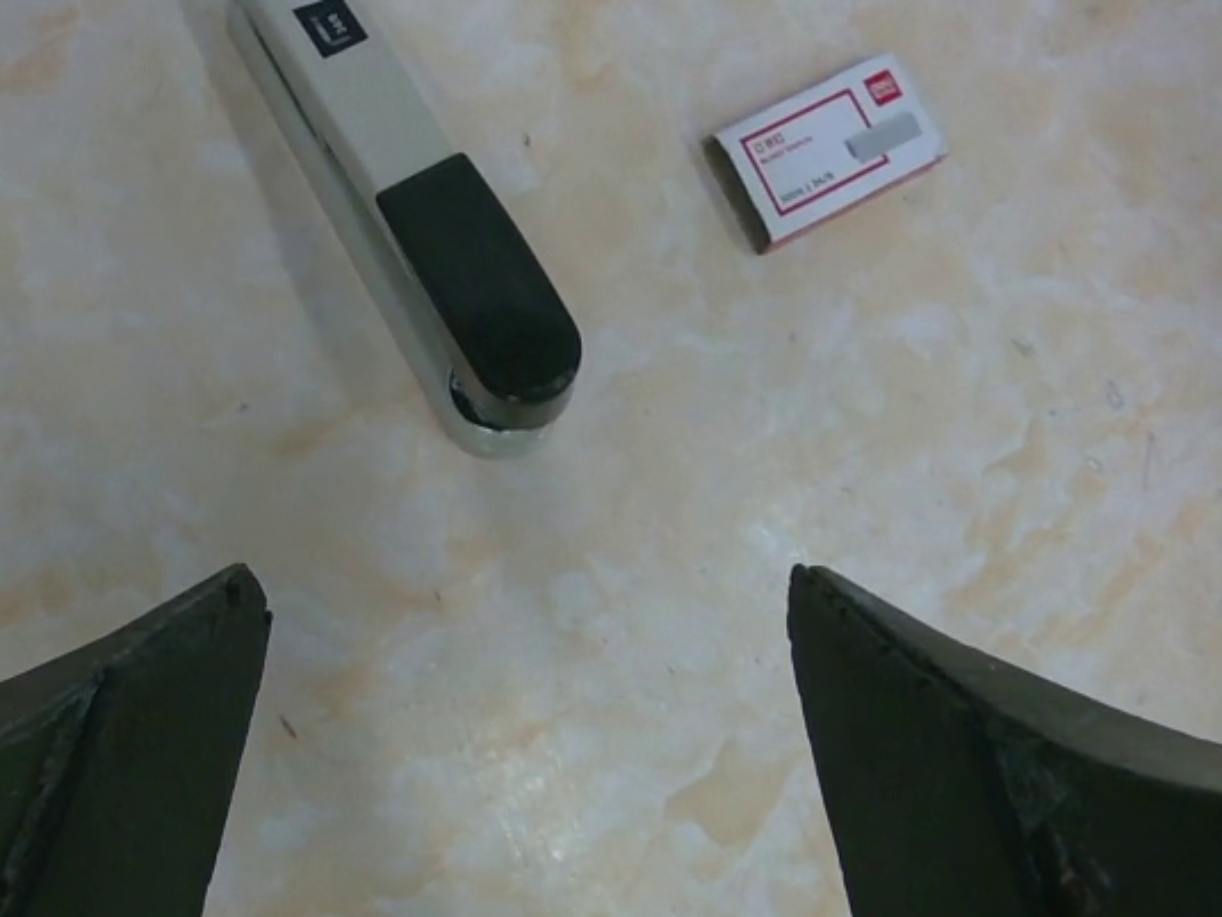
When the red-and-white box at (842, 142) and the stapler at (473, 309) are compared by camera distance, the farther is the red-and-white box.
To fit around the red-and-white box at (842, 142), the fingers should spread 3.8 cm.
